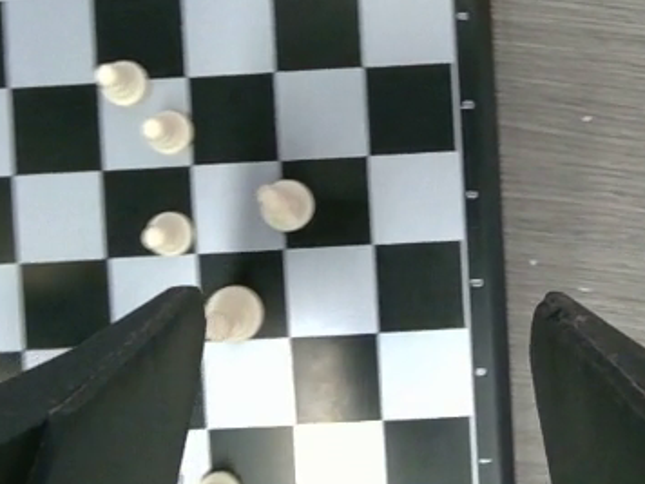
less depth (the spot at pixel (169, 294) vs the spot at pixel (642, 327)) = the spot at pixel (169, 294)
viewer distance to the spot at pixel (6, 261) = 11.4 inches
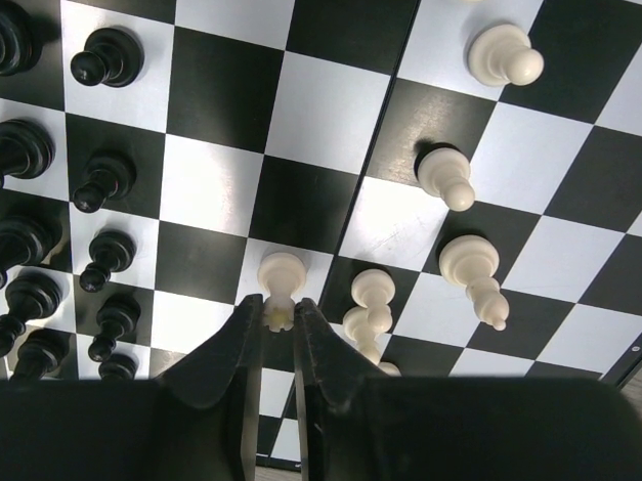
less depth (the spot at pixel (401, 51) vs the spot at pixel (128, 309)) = the spot at pixel (401, 51)
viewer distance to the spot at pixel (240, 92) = 5.1 inches
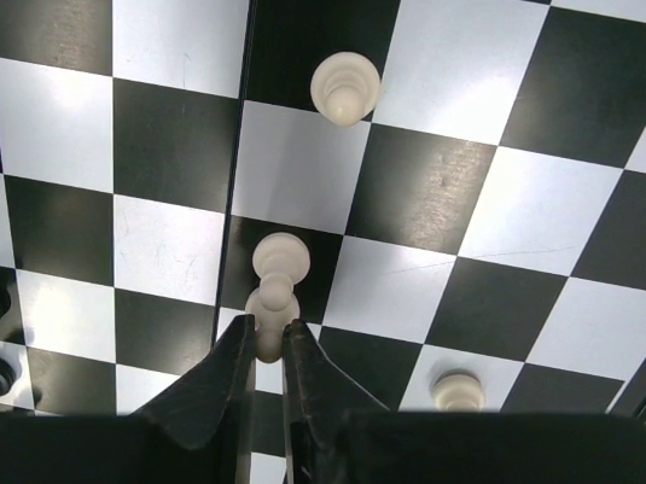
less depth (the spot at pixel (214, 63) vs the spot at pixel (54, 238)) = the spot at pixel (214, 63)
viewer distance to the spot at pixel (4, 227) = 5.8 inches
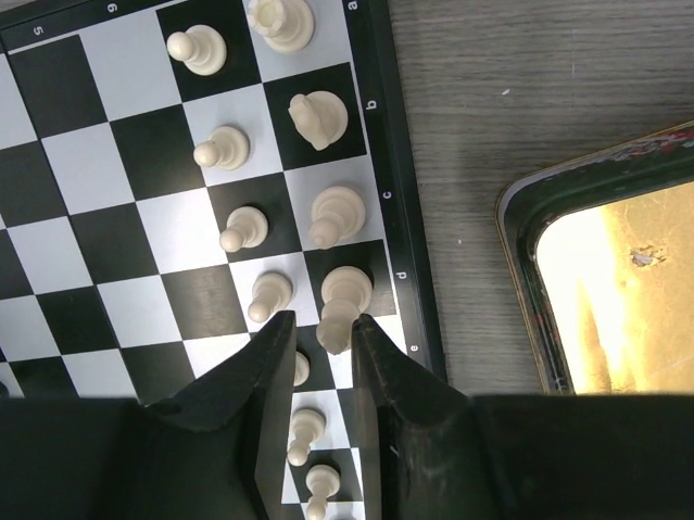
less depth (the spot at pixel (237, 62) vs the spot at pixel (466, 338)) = the spot at pixel (237, 62)
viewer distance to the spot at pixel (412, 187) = 6.7 inches
